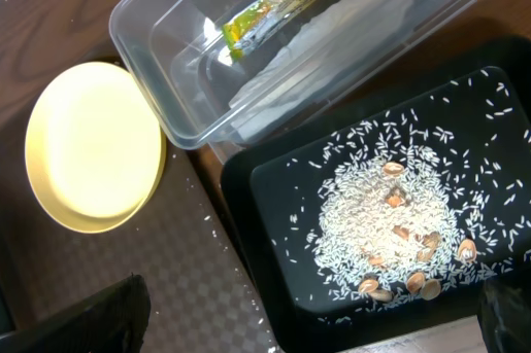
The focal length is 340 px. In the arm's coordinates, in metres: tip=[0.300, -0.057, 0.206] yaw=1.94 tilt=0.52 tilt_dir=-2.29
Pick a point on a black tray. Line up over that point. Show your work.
Black tray: at (261, 196)
Going straight down, the gripper lands at: (371, 230)
Error right in the picture ≈ -0.107 m
Error up in the picture ≈ 0.029 m
Picture right, in the arm's axes = (cos(yaw), sin(yaw)) = (cos(1.94), sin(1.94)) = (-0.361, 0.933)
Picture up, in the arm's axes = (-sin(yaw), cos(yaw)) = (-0.933, -0.361)
Move = error right * picture right + error up * picture up = -0.107 * (-0.361, 0.933) + 0.029 * (-0.933, -0.361) = (0.012, -0.110) m
Target = tip + move = (0.300, -0.057) + (0.012, -0.110) = (0.312, -0.167) m
Length of the move = sqrt(0.012^2 + (-0.110)^2) = 0.111 m
Already lined up (within 0.02 m)? 0.111 >= 0.02, so no
